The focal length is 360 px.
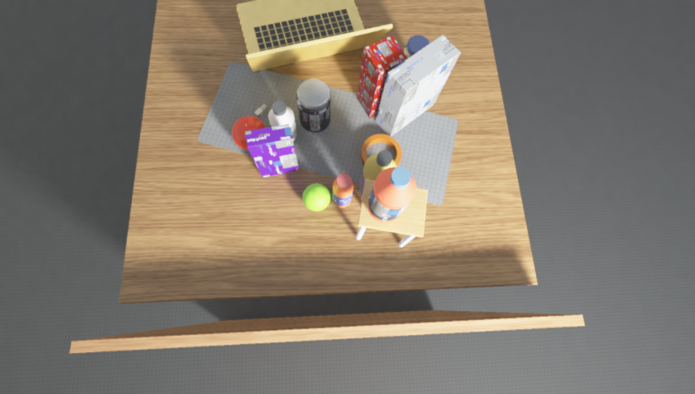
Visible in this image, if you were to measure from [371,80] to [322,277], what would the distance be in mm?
456

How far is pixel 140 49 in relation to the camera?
204.1 cm

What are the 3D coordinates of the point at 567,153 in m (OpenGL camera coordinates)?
(1.202, 0.239, -1.993)

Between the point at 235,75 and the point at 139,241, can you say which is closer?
the point at 139,241

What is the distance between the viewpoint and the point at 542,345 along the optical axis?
5.568 feet

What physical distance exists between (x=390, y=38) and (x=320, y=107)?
0.21 meters

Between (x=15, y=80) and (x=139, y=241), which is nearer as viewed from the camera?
(x=139, y=241)

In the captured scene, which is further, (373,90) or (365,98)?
(365,98)

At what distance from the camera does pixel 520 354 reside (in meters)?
1.68

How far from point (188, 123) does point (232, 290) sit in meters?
0.43

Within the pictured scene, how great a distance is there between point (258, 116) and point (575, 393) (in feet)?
5.94

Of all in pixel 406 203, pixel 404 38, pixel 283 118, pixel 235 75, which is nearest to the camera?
pixel 406 203

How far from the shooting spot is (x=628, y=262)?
1.83 metres

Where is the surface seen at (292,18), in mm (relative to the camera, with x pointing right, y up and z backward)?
(-151, 493, -1009)

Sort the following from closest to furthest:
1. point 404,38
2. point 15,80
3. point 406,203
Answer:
point 406,203, point 404,38, point 15,80

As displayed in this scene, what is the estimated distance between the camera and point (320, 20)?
1010mm

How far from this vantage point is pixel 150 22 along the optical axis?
6.875 feet

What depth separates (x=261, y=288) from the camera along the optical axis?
2.660 feet

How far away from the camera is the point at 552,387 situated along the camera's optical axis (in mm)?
1649

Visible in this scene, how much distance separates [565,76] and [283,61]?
192.8 cm

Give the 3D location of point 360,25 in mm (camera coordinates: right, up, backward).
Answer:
(35, 474, -1013)

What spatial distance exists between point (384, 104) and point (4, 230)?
195.2cm

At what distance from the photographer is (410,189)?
1.913 feet
